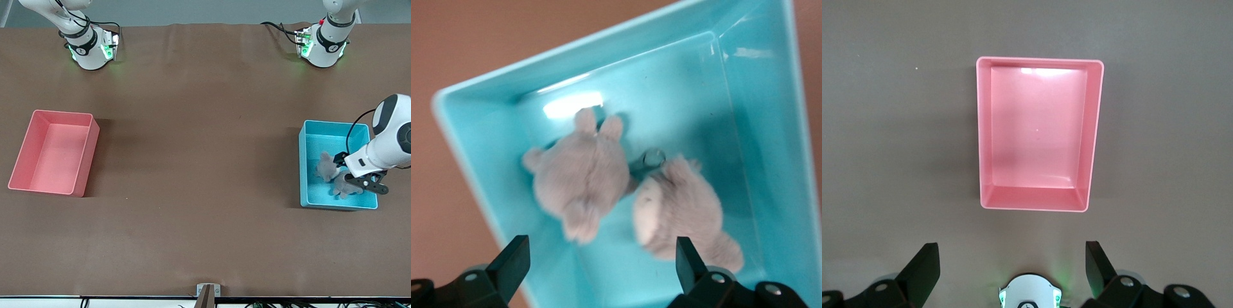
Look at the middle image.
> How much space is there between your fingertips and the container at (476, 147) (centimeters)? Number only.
13.0
